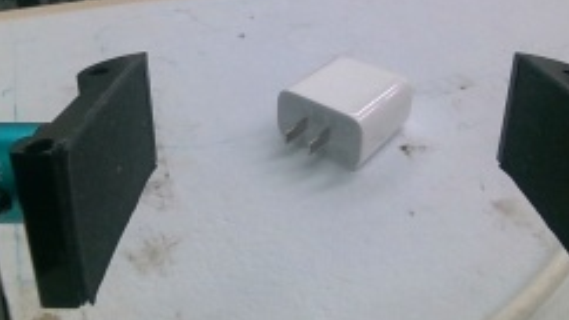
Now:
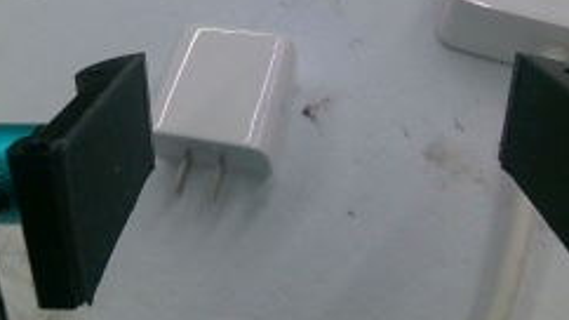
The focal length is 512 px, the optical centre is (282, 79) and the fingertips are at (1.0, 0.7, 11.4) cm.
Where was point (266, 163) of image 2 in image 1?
[359, 142]
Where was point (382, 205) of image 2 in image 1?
[440, 218]
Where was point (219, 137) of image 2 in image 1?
[335, 106]
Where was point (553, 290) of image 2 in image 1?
out of view
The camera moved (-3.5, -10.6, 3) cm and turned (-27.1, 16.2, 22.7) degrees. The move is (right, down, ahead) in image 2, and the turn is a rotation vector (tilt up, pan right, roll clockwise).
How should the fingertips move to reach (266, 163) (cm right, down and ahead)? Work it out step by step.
In image 1: (359, 142)
Lens distortion: small
With the camera's turn undone = (359, 142) rotated by (27.1, -16.2, -22.7) degrees = (183, -110)
Shift in y = -110 - 163 = -273 px
Pixels from centre = -110 - 79 = -189 px
Depth = (focal length × move down - pixels from centre × move ahead) / shift = (512 × (-10.6) - (-189) × 3) / (-273) = (-5427.2 - (-567)) / (-273) = -4860.2 / (-273) = 17.8 cm
Right of the camera = (x - centre x) × depth / focal length = (266 - 282) × 17.8 / 512 = -0.6 cm
Down from the camera = (y - centre y) × depth / focal length = (163 - 79) × 17.8 / 512 = 2.9 cm
Offset = (right, down, depth) - fingertips = (-0.6, 2.9, 17.8) - (1.0, 0.7, 11.4) = (-1.6, 2.2, 6.4) cm
If I closed now, would that point be between the fingertips? no
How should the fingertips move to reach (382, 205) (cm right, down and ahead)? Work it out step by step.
In image 1: (440, 218)
Lens distortion: small
With the camera's turn undone = (440, 218) rotated by (27.1, -16.2, -22.7) degrees = (284, -66)
Shift in y = -66 - 205 = -271 px
Pixels from centre = -66 - 79 = -145 px
Depth = (focal length × move down - pixels from centre × move ahead) / shift = (512 × (-10.6) - (-145) × 3) / (-271) = (-5427.2 - (-435)) / (-271) = -4992.2 / (-271) = 18.4 cm
Right of the camera = (x - centre x) × depth / focal length = (382 - 282) × 18.4 / 512 = 3.6 cm
Down from the camera = (y - centre y) × depth / focal length = (205 - 79) × 18.4 / 512 = 4.5 cm
Offset = (right, down, depth) - fingertips = (3.6, 4.5, 18.4) - (1.0, 0.7, 11.4) = (2.6, 3.8, 7.0) cm
If I closed now, would that point be between the fingertips? no
